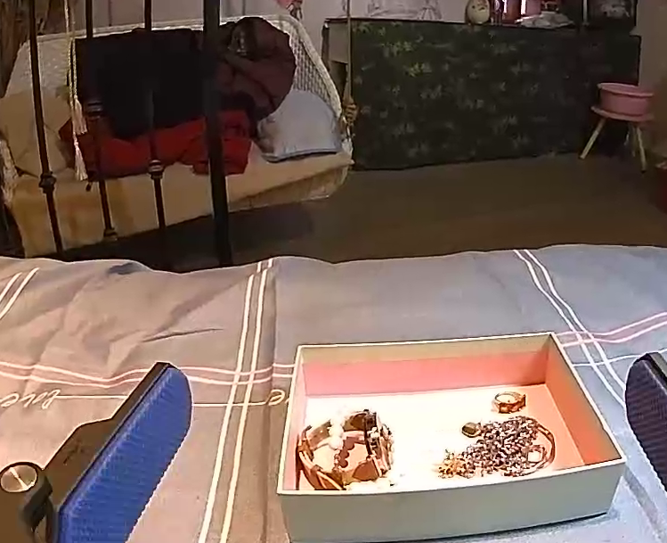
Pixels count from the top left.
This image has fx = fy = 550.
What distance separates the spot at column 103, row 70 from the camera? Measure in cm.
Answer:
156.0 centimeters, roughly.
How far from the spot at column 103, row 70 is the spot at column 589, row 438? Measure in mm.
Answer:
~1703 millimeters
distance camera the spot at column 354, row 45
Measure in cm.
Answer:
The camera is 238.8 centimeters from the spot at column 354, row 45.
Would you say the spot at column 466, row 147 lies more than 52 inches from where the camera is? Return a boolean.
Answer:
true
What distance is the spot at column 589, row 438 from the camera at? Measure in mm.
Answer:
About 326 millimeters.
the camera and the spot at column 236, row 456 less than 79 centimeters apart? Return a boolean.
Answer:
true
